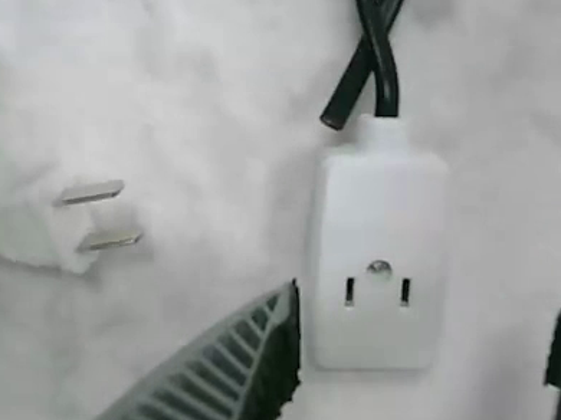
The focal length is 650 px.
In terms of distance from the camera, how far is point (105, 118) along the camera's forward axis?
14.1 centimetres

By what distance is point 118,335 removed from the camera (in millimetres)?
163

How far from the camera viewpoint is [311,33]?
0.131 metres

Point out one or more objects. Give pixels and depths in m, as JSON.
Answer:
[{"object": "white outlet socket", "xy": [377, 262], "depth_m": 0.138}, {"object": "loose two-prong plug", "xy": [52, 232], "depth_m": 0.152}]

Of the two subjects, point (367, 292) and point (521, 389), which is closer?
point (367, 292)

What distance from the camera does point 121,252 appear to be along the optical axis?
0.154m

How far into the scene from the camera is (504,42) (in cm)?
12.8

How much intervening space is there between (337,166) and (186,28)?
4.1 cm

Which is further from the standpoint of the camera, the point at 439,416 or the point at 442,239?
the point at 439,416

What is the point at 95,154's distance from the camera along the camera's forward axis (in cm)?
14.5

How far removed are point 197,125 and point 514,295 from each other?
8.2 cm

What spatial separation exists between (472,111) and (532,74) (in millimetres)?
14

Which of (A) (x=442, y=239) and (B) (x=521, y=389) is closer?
(A) (x=442, y=239)

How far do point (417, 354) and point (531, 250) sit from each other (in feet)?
0.114

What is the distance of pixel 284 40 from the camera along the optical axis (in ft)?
0.432

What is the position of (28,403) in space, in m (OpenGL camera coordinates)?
(-0.063, -0.048, -0.173)

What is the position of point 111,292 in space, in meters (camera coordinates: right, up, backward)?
(-0.039, -0.019, -0.158)

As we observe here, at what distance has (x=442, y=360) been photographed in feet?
0.519
